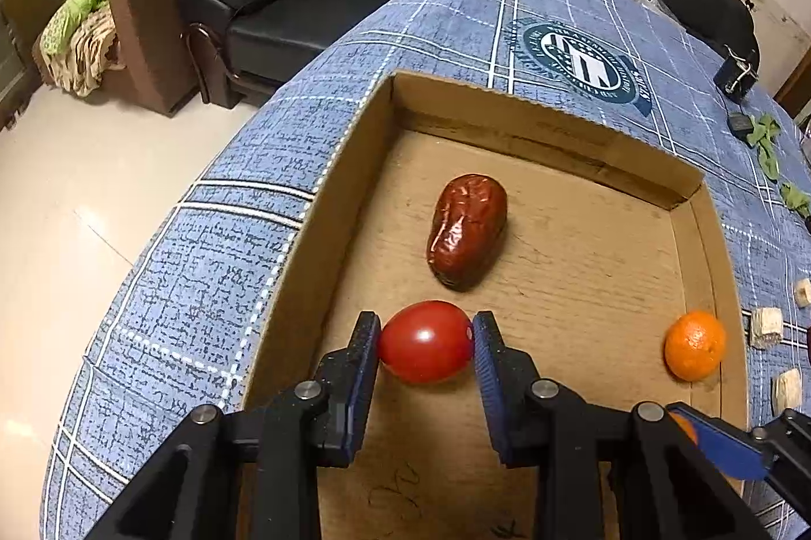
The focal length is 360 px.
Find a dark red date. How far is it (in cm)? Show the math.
Position in the image: (468, 219)
Endpoints: (447, 285), (484, 175)
Size in the image = √((484 − 447)² + (285 − 175)²) = 116 px
Physical size ≈ 4.9 cm
Depth = focal length × physical size / size in the image = 360 × 4.9 / 116 = 15.2 cm
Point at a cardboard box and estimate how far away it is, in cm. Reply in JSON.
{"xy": [613, 245], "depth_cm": 17.8}
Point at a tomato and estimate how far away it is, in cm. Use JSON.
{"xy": [427, 341], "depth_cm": 10.9}
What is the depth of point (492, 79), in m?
0.232
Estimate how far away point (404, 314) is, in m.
0.118
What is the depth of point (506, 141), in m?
0.191
